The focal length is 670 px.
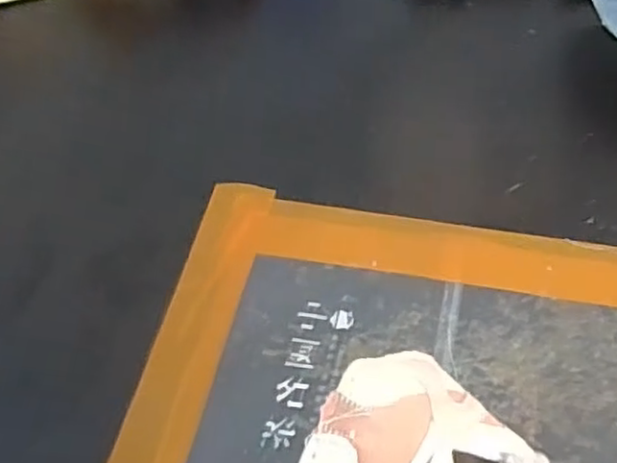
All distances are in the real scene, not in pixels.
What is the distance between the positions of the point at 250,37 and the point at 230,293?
10.07 inches

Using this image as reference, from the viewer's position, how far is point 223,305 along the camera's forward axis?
1.388 feet

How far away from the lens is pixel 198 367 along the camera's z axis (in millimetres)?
407

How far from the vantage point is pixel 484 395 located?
0.361m

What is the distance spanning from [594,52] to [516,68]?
2.61 inches

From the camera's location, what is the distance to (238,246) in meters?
0.442

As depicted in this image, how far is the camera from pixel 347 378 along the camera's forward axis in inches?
10.62

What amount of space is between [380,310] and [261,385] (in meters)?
0.080

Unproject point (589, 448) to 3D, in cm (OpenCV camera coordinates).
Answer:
(15.0, 11.5, 33.9)

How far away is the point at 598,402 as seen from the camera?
1.146ft

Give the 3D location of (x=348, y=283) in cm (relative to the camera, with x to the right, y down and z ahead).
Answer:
(2.8, 3.2, 41.5)

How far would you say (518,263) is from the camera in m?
0.402

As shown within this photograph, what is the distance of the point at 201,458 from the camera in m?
0.379

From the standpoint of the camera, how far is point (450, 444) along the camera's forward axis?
0.917 ft

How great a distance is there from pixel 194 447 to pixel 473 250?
19.7cm

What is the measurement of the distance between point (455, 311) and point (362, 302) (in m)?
0.056

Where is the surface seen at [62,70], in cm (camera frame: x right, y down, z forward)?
(-18.8, -12.8, 57.0)

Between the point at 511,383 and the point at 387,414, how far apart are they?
0.444ft
